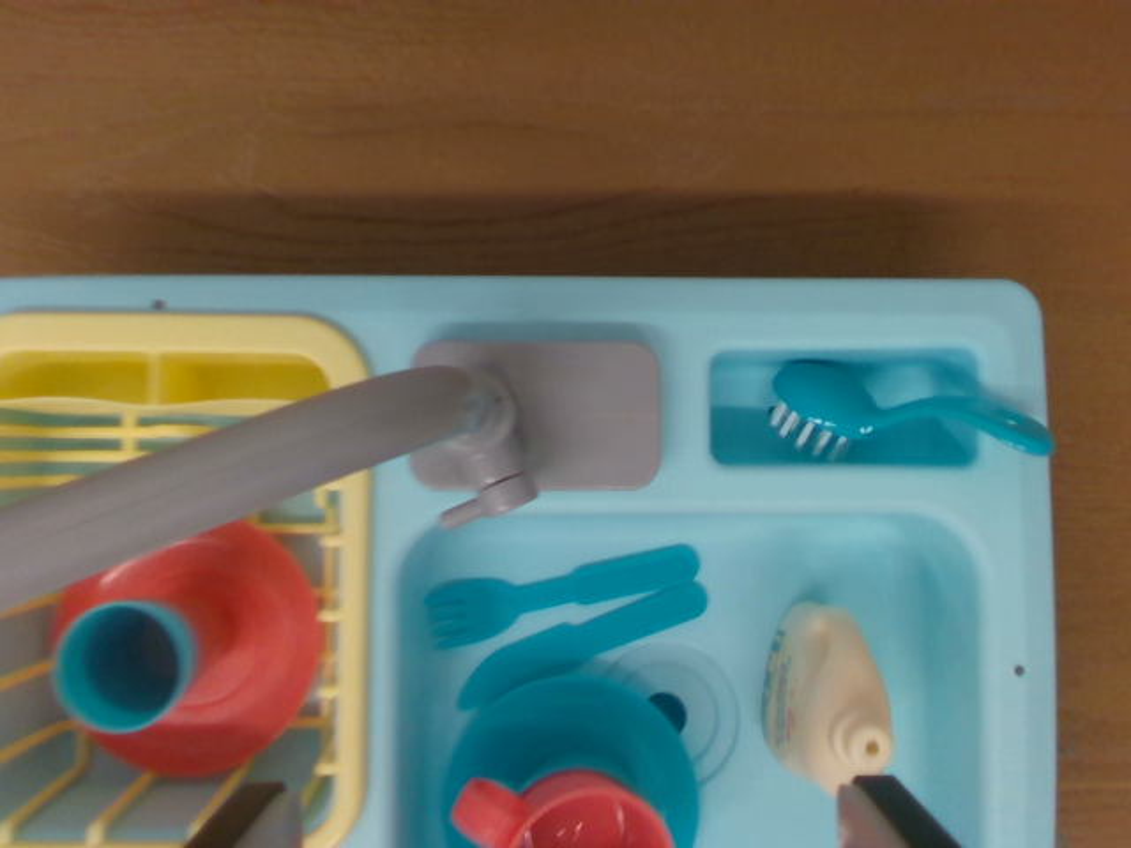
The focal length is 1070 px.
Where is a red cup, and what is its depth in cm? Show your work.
Pixel: (575, 808)
Edge pixels: (453, 809), (654, 809)
Size in the image = 654 − 453 = 201 px
True size ≈ 6.7 cm
Distance from the camera = focal length × true size ÷ size in the image = 1070 × 6.7 ÷ 201 = 35.7 cm
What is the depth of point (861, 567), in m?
0.431
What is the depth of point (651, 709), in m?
0.416
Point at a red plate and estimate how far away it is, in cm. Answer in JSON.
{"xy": [230, 573], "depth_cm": 40.6}
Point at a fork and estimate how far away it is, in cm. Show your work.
Pixel: (472, 610)
Edge pixels: (431, 619), (697, 557)
Size in the image = √((697 − 431)² + (619 − 557)²) = 273 px
True size ≈ 10.8 cm
Distance from the camera = focal length × true size ÷ size in the image = 1070 × 10.8 ÷ 273 = 42.3 cm
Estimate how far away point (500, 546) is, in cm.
42.6
